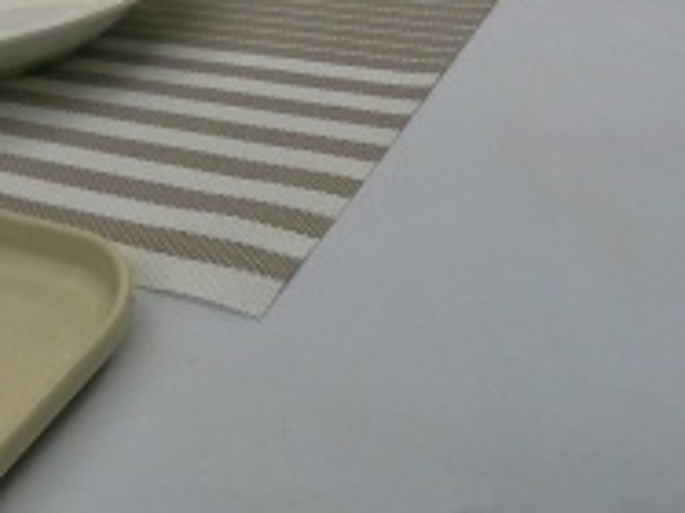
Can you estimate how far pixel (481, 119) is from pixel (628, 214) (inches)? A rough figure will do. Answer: roughly 3 in
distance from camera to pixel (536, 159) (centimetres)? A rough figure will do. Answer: roughly 27 cm
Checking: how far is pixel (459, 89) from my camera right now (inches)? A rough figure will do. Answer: roughly 12 in
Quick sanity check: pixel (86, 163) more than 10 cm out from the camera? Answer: yes
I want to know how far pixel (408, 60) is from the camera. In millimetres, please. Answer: roughly 333 mm
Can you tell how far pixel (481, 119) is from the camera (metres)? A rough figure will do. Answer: roughly 0.29 m
